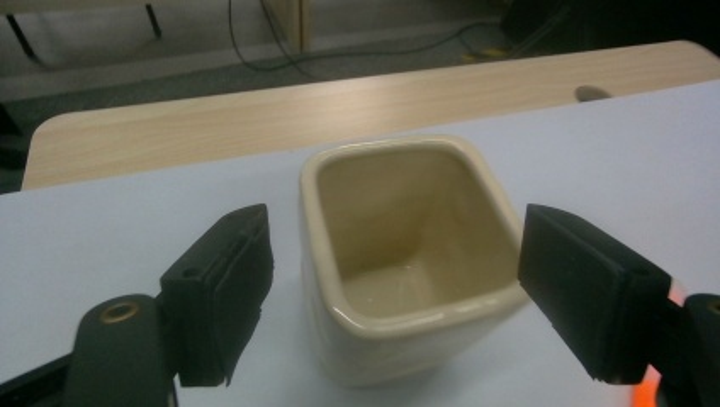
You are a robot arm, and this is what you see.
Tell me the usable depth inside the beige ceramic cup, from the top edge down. 11 cm
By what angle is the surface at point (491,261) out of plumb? 0°
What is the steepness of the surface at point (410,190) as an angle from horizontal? 85°
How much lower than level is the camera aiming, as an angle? 55°
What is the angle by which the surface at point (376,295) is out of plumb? 89°
